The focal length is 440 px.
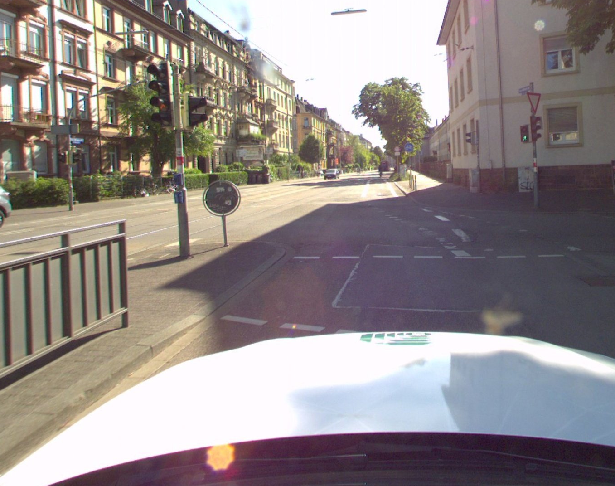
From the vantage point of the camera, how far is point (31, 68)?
2830 centimetres

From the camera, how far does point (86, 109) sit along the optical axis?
111 ft

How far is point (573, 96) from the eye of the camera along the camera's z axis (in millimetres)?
15673

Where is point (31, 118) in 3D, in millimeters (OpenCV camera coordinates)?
(-16191, -7613, 29154)

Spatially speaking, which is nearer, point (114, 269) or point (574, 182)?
point (114, 269)

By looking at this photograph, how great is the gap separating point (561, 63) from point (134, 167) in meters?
34.8

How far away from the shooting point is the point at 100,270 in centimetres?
434

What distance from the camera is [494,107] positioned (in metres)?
17.5

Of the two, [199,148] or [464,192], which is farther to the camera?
[199,148]

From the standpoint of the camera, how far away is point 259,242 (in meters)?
9.34

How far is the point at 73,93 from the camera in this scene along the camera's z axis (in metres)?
32.6

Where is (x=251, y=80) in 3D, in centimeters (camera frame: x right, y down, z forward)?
(-825, -2446, 6657)

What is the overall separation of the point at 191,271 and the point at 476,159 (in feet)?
49.6

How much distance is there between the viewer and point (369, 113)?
54633mm

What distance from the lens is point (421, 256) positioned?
740 cm

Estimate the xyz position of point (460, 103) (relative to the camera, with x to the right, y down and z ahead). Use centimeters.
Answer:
(881, -777, 2323)

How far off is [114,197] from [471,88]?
22.9 metres

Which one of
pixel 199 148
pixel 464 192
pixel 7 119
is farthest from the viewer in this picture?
pixel 199 148

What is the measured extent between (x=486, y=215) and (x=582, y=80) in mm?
8619

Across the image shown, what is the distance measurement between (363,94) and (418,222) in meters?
49.7

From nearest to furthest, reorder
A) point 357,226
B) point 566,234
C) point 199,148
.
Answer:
1. point 566,234
2. point 357,226
3. point 199,148

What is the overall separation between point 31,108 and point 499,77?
28.0 metres
